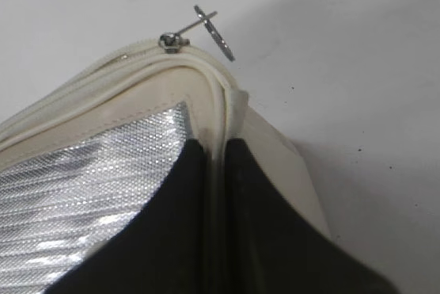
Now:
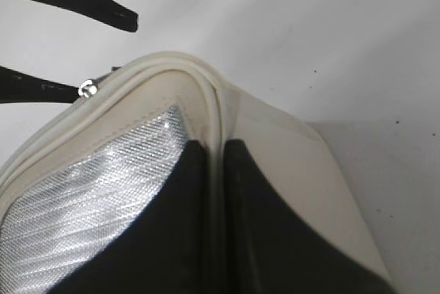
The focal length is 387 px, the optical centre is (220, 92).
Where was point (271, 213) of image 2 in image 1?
on the gripper
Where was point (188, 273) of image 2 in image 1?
on the gripper
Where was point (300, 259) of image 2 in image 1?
on the gripper
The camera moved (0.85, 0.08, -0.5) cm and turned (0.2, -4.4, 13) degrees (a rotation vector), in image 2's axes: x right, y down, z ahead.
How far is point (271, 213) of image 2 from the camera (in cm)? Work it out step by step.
In image 1: it moves with the camera, so can't triangulate
Estimated depth ≈ 7.9 cm
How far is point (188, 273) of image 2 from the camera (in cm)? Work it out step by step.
In image 1: it moves with the camera, so can't triangulate
Estimated depth ≈ 6.0 cm
